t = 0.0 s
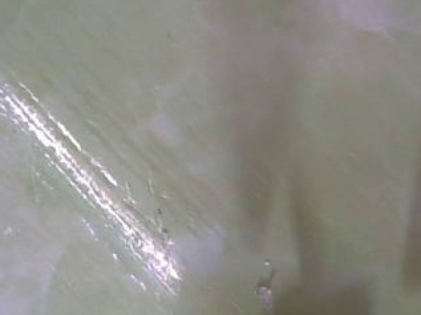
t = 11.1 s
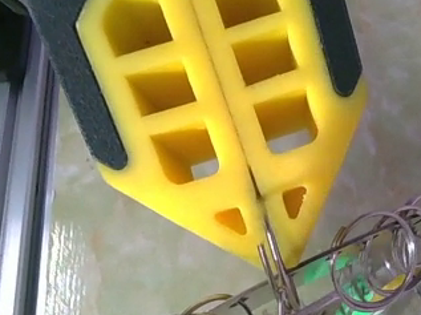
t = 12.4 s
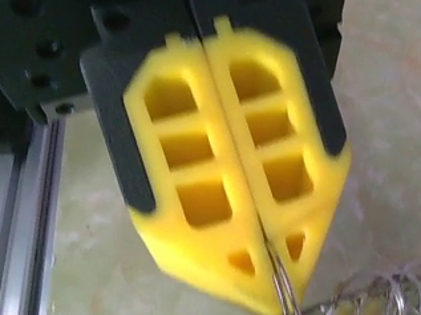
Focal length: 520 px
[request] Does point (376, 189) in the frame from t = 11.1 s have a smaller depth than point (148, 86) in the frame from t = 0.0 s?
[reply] no
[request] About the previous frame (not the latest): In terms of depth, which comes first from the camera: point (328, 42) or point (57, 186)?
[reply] point (328, 42)
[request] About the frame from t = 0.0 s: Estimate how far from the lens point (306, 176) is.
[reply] 9.7 centimetres
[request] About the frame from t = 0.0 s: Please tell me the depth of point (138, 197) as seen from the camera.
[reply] 10.6 centimetres
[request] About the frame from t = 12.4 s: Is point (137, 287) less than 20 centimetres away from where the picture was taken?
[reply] no
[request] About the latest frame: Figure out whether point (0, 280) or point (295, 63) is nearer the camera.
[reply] point (295, 63)
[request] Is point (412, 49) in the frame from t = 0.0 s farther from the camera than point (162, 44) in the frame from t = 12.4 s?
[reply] no
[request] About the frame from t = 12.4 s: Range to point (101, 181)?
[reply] 35.3 centimetres
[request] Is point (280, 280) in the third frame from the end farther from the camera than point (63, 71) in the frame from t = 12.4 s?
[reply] no
